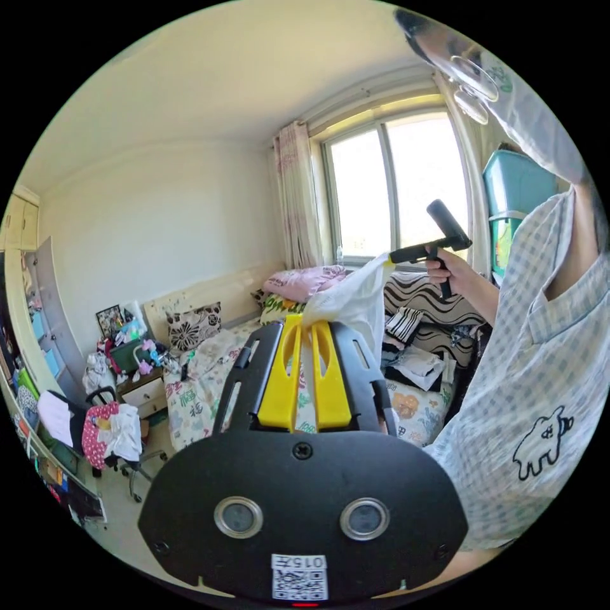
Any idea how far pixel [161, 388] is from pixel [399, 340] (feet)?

roughly 7.5 feet

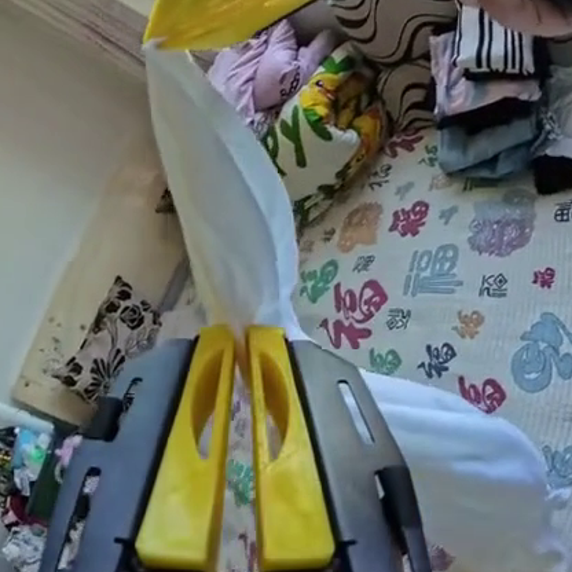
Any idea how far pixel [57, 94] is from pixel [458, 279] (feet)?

roughly 7.8 feet

